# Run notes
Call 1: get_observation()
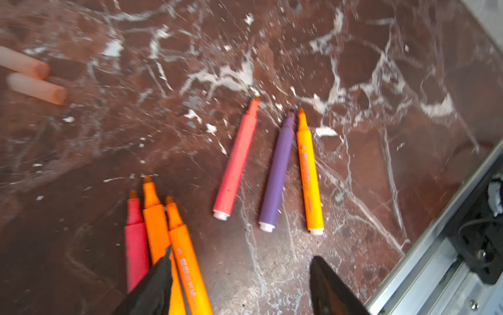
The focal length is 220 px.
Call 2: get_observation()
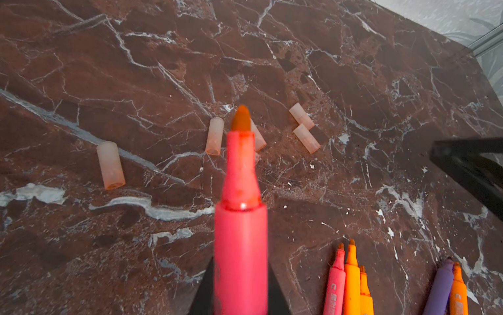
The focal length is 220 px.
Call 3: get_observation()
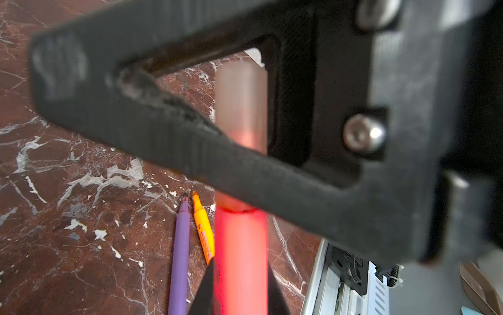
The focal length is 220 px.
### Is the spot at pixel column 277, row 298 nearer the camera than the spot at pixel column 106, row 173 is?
Yes

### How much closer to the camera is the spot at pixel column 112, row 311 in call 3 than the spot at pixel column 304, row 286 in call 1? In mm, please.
33

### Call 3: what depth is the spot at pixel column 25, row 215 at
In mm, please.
186

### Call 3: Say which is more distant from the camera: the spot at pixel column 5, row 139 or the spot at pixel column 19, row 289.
spot at pixel column 5, row 139

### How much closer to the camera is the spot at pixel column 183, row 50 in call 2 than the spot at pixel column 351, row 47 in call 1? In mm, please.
40

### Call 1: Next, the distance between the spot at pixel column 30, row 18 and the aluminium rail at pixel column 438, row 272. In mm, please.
492

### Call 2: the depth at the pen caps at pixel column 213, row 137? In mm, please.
230

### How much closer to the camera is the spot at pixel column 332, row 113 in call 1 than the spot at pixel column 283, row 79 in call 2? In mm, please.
45

